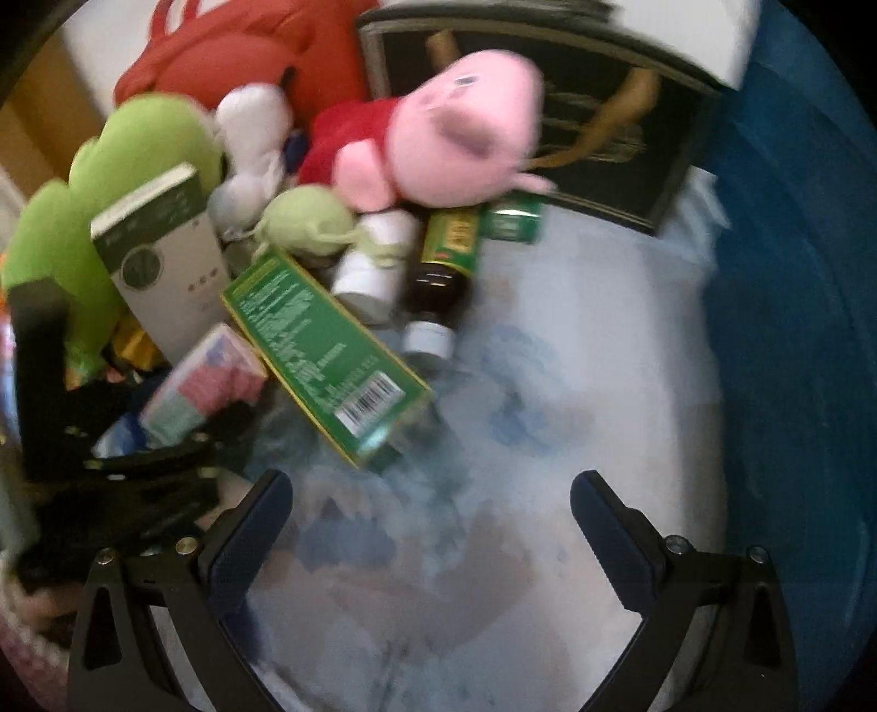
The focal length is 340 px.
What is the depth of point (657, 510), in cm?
17.2
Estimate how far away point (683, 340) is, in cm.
21.2
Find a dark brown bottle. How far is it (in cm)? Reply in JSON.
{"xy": [439, 287], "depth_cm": 19.5}
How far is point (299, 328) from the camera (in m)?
0.177
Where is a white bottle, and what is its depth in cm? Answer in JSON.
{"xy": [370, 290], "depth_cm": 20.0}
